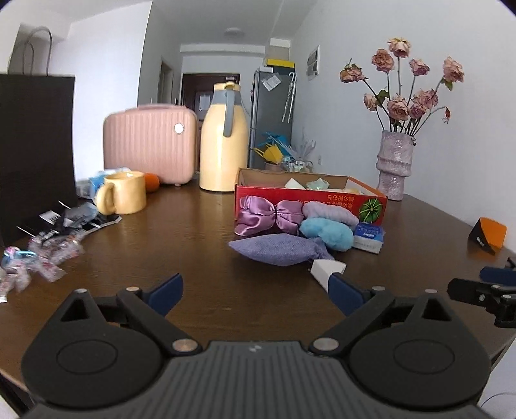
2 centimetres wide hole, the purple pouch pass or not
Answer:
no
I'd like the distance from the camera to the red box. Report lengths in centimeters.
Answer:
45.3
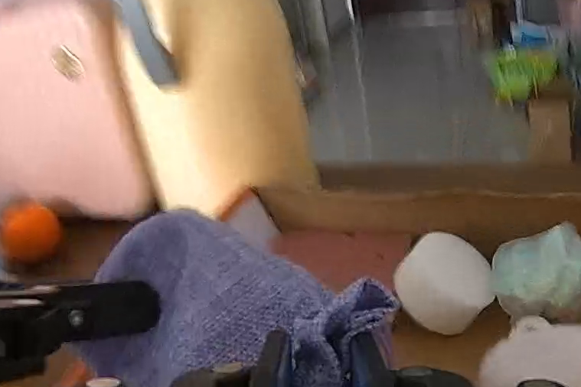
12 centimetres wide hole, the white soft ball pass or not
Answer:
yes
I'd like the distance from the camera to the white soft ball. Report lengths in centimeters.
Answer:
33.4
